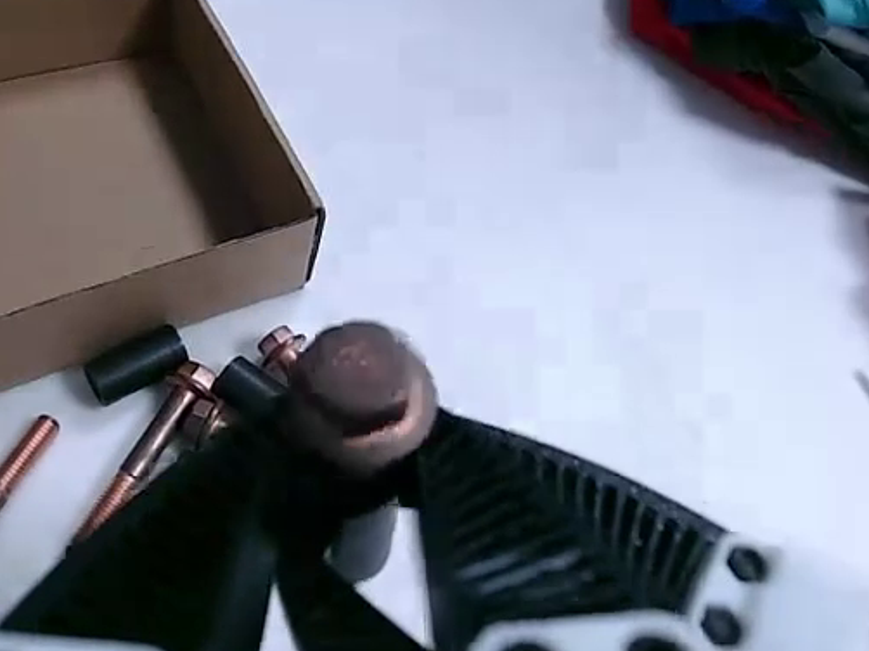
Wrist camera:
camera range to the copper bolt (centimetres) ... 27
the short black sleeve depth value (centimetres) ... 28
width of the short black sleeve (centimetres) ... 2
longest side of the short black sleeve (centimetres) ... 3
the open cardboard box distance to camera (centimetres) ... 27
